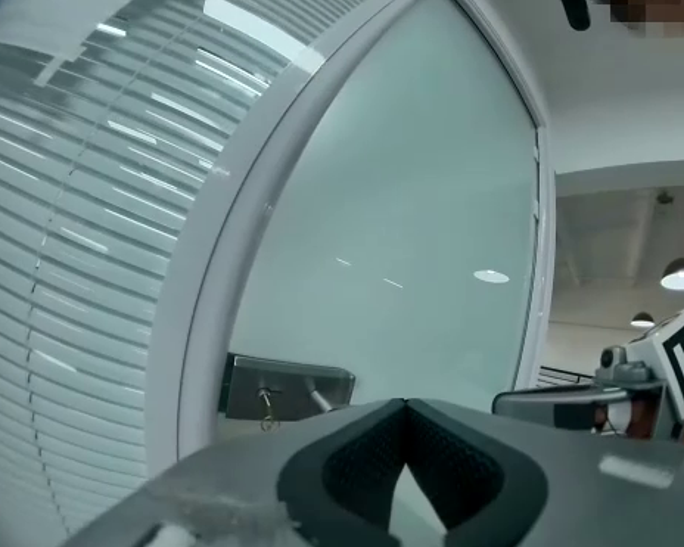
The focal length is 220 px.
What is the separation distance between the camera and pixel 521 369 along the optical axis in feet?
1.935

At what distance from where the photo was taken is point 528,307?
2.082 ft

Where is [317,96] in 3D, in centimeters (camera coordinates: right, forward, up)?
(-4.0, 24.7, 22.3)

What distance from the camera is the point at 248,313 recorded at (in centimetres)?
25.1

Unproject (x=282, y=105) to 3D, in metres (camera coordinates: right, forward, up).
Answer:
(-0.073, 0.219, 0.184)

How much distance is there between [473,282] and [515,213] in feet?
1.239

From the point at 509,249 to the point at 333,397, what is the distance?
655 millimetres

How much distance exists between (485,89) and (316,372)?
3.092 ft

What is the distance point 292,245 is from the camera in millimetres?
275

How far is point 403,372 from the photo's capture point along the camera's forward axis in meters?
0.359

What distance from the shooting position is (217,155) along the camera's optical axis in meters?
0.193

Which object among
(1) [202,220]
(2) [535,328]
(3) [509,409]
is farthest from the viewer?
(2) [535,328]

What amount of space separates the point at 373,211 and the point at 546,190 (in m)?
0.959

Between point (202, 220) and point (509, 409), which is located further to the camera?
point (202, 220)

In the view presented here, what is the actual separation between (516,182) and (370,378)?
0.812 metres

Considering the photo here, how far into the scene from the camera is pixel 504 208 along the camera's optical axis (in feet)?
1.823

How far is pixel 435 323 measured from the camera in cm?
40.0

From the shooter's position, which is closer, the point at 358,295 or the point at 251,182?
the point at 251,182

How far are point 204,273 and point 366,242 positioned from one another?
0.690 feet

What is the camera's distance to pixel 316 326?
28.9cm

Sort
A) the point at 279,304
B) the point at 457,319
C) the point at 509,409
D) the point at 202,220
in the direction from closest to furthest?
the point at 509,409, the point at 202,220, the point at 279,304, the point at 457,319

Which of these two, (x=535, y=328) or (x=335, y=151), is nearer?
(x=335, y=151)

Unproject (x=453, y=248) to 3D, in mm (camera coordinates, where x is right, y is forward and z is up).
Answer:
(230, 425, 55)
